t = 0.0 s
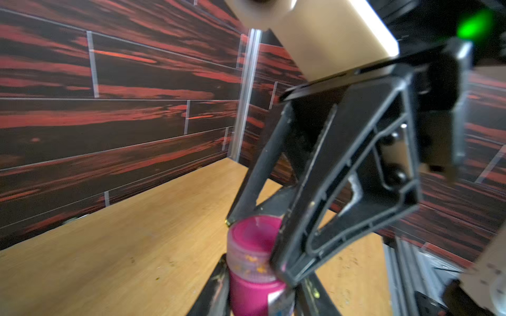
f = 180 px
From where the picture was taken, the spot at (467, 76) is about 6.8 centimetres away.
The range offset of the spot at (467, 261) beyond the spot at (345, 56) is 45.0 centimetres.
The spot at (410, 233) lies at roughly 60.3 centimetres from the camera.
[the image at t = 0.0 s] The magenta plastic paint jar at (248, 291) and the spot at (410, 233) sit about 77.0 centimetres from each other.
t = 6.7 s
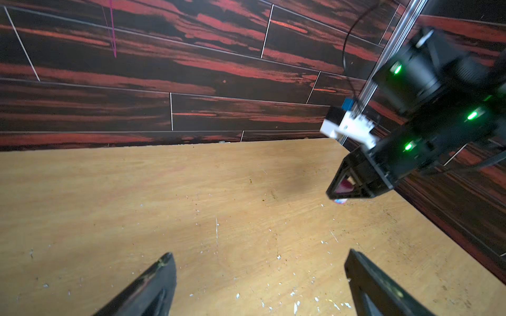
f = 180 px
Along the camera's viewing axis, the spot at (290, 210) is 45.1 centimetres out.
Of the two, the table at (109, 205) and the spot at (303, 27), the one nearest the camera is the table at (109, 205).
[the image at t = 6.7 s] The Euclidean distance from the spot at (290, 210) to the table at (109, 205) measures 38.9 centimetres.
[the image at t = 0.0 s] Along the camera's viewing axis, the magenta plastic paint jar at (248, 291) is 6.9 centimetres out.
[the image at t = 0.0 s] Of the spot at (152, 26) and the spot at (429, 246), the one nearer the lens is the spot at (152, 26).
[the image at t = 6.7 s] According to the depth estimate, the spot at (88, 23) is 31.1 centimetres from the camera.
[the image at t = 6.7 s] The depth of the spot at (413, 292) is 37.2 centimetres.
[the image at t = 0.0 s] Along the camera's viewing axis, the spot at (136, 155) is 47.0 centimetres out.
